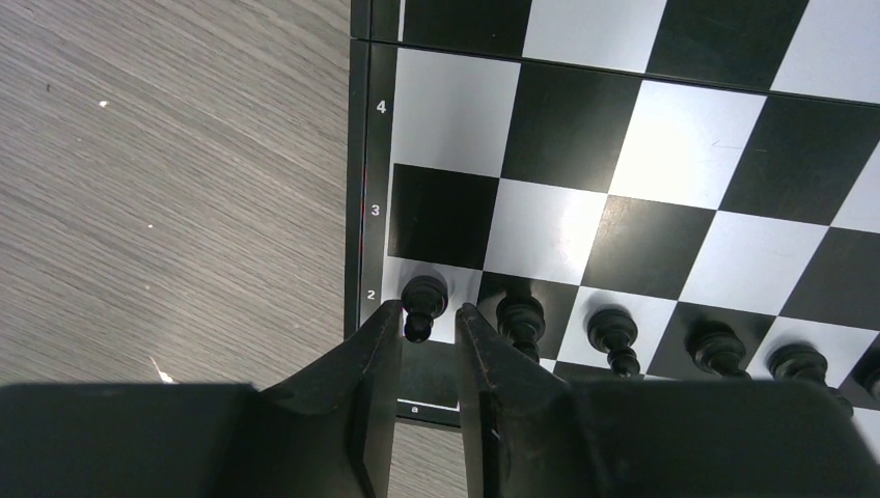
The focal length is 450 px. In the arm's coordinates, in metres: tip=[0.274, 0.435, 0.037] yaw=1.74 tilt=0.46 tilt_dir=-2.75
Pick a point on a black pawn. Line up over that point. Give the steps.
Black pawn: pixel (425, 295)
Spot straight below the gripper: (425, 308)
Offset right in the image ≈ 0.000 m
Offset up in the image ≈ 0.006 m
Image right, in the arm's axes = (cos(yaw), sin(yaw)) = (cos(1.74), sin(1.74)) = (-0.168, 0.986)
Image up, in the arm's axes = (-sin(yaw), cos(yaw)) = (-0.986, -0.168)
Move = offset right × image right + offset up × image up = 0.000 × (-0.168, 0.986) + 0.006 × (-0.986, -0.168) = (-0.006, -0.001) m
Goal = tip + move = (0.274, 0.435) + (-0.006, -0.001) = (0.268, 0.434) m
Distance to move = √((-0.006)² + (-0.001)²) = 0.006 m
Lined up already (within 0.02 m)? 0.006 < 0.02, so yes
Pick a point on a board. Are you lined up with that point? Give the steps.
Board: pixel (642, 191)
Spot straight below the gripper: (425, 308)
Offset right in the image ≈ 0.063 m
Offset up in the image ≈ 0.042 m
Image right, in the arm's axes = (cos(yaw), sin(yaw)) = (cos(1.74), sin(1.74)) = (-0.168, 0.986)
Image up, in the arm's axes = (-sin(yaw), cos(yaw)) = (-0.986, -0.168)
Move = offset right × image right + offset up × image up = 0.063 × (-0.168, 0.986) + 0.042 × (-0.986, -0.168) = (-0.052, 0.055) m
Goal = tip + move = (0.274, 0.435) + (-0.052, 0.055) = (0.222, 0.490) m
Distance to move = √((-0.052)² + 0.055²) = 0.076 m
Lined up (within 0.02 m)? 0.076 ≥ 0.02, so no
